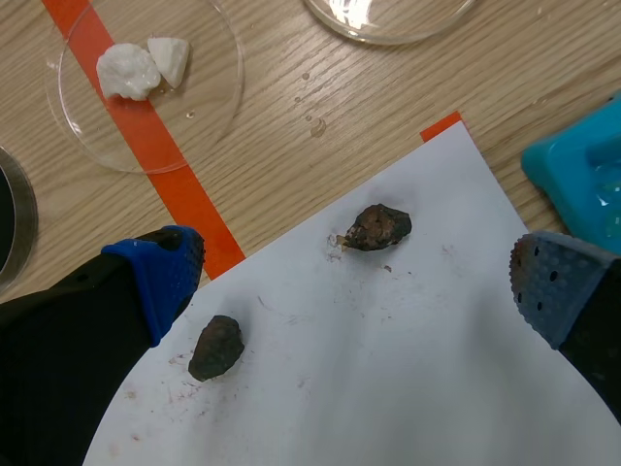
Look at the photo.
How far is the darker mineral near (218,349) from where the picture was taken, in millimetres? 162 mm.
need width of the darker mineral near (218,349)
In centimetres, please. Best guess: 1.9 cm.
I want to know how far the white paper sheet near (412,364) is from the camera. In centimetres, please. 17.2 cm or so.
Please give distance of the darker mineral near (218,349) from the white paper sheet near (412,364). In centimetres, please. The distance is about 8.6 cm.
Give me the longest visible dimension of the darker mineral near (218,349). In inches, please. It comes to about 1.1 in.
